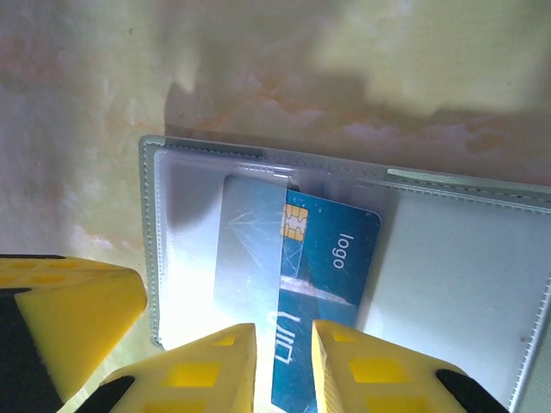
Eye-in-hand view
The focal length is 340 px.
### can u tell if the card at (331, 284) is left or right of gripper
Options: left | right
right

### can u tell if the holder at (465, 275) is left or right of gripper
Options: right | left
right

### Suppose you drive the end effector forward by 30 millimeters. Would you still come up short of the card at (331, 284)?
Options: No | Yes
No

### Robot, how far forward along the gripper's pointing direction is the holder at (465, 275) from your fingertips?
0.6 centimeters.

